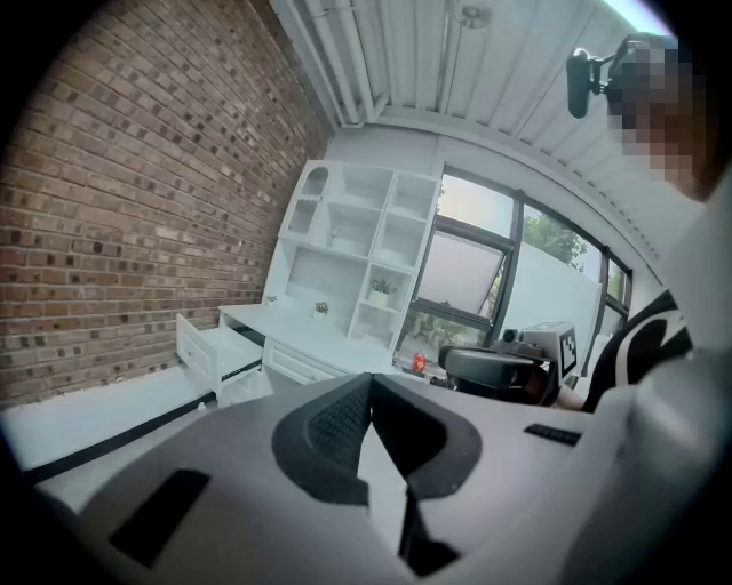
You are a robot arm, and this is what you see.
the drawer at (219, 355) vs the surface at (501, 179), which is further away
surface at (501, 179)

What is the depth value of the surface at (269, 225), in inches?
45.7

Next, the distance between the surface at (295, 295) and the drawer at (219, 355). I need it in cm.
93.3

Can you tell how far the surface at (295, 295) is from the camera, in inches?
55.2

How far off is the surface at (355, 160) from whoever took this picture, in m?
1.410

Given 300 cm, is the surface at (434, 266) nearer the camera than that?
yes

